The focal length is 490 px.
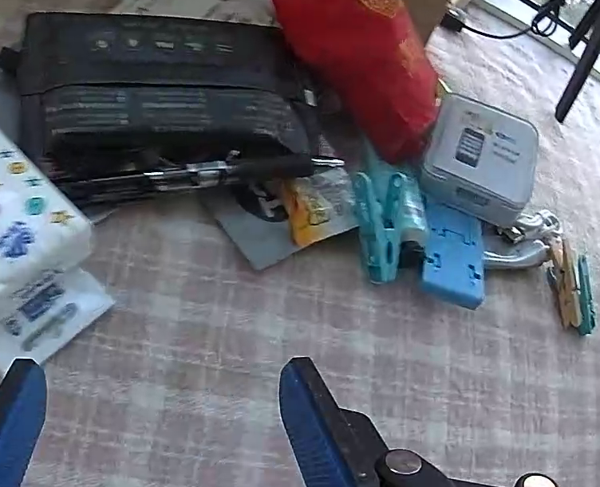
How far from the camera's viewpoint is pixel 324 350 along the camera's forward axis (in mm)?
222

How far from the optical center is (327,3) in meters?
0.238

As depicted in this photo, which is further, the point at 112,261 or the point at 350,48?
the point at 350,48

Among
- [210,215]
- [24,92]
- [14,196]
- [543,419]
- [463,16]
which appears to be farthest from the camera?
[463,16]

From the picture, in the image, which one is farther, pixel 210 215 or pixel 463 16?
pixel 463 16

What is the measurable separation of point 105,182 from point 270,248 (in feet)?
0.262

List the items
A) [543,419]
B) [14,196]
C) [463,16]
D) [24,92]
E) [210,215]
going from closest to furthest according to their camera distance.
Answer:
1. [14,196]
2. [24,92]
3. [210,215]
4. [543,419]
5. [463,16]

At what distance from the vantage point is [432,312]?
0.843 ft

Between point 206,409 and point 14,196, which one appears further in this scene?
point 206,409

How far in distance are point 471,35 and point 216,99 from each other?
330mm

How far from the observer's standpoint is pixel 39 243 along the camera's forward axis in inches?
6.08

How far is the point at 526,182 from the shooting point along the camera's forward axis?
10.37 inches

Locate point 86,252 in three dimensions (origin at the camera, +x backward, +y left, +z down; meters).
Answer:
(-0.179, 0.083, 0.004)

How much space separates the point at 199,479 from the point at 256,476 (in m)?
0.024

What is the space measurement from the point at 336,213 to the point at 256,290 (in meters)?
0.054

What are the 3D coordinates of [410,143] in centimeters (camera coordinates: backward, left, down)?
(-26.5, -6.3, -5.4)

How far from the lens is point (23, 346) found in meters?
0.164

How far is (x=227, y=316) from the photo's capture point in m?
0.211

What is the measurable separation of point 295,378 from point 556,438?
240mm

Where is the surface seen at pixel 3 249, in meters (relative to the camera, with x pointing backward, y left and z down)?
(-0.148, 0.102, 0.002)

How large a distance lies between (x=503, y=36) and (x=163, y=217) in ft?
1.417

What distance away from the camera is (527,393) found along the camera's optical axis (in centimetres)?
26.2

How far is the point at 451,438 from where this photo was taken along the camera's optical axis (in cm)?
22.9
